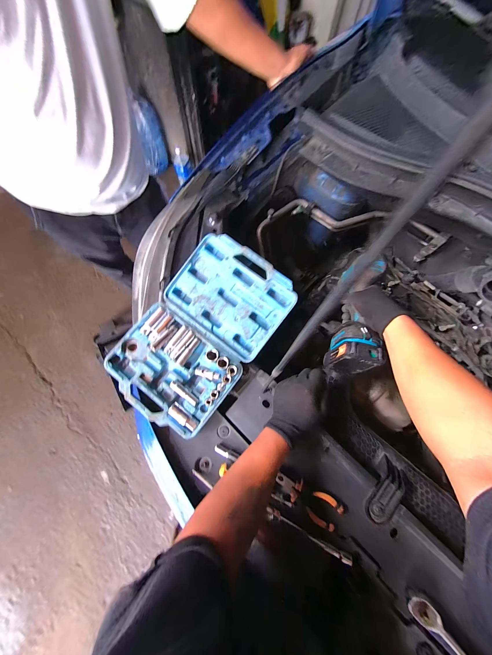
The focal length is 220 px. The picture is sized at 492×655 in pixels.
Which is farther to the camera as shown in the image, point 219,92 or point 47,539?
point 219,92

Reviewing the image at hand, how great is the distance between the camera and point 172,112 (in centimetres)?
145.4

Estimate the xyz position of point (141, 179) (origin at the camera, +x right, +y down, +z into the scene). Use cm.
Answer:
(-33.7, -47.7, 71.8)

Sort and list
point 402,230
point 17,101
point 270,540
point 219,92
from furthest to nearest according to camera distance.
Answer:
point 219,92, point 402,230, point 17,101, point 270,540

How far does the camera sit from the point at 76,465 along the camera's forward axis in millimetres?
1112

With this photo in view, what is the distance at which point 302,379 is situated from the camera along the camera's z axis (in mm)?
417

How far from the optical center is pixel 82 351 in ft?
4.112

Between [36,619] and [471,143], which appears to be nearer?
[471,143]

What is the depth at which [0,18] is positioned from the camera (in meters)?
0.365

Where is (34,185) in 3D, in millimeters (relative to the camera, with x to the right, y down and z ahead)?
(-542, -365, 570)

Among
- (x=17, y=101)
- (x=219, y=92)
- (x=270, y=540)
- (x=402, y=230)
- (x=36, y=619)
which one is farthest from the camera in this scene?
(x=219, y=92)

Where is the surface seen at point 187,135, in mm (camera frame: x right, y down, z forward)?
(-386, -1270, 1469)

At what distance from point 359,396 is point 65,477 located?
4.567 feet

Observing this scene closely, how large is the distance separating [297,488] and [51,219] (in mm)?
913

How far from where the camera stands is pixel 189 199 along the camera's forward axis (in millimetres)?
564

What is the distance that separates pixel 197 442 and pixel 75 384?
1.130 metres

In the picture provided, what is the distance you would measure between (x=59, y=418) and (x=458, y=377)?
5.214 ft

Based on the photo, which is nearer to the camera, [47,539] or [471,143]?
[471,143]

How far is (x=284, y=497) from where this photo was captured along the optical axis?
0.419 meters

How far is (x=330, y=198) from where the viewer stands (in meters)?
0.665

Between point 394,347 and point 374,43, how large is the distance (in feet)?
2.755

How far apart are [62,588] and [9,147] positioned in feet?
5.330

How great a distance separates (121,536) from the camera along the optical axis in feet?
3.407
